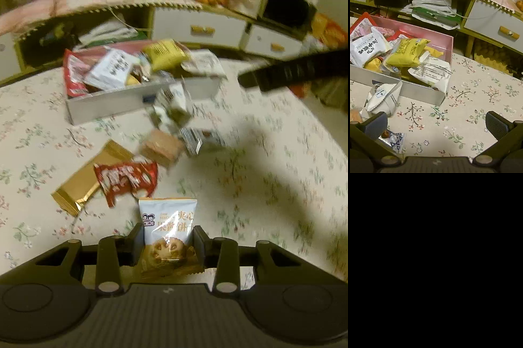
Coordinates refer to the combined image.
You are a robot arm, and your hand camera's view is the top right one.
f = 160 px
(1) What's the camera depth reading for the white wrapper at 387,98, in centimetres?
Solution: about 23.7 cm
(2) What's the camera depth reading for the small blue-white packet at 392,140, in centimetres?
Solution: about 23.3 cm
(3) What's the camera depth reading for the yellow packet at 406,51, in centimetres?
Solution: about 26.2 cm
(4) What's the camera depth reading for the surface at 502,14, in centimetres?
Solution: about 65.8 cm
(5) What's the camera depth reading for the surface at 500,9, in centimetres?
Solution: about 64.5 cm
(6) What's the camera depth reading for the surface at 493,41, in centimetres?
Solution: about 78.3 cm
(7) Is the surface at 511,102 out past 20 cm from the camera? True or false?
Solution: true
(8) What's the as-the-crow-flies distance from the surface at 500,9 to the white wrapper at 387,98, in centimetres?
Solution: about 66.7 cm
